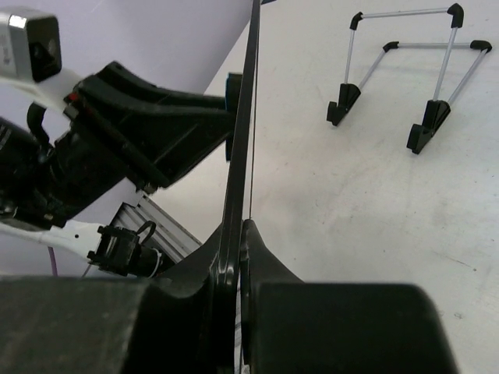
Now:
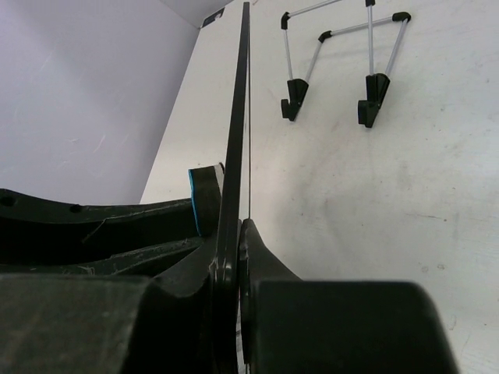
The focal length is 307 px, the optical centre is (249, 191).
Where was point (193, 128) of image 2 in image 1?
hidden
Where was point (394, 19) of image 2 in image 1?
[472, 47]
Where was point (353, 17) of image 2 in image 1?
[427, 34]
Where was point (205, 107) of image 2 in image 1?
hidden
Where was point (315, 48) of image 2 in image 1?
[377, 56]
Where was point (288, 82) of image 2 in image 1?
[342, 85]
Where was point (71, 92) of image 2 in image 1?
[116, 40]
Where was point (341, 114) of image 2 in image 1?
[388, 132]
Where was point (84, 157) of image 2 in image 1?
hidden
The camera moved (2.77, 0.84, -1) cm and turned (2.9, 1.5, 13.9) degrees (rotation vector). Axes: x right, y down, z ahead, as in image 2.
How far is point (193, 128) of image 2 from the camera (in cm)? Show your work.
In image 1: hidden, so can't triangulate
Depth ≈ 78.6 cm
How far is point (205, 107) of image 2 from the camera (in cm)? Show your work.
In image 1: hidden, so can't triangulate
Depth ≈ 77.5 cm
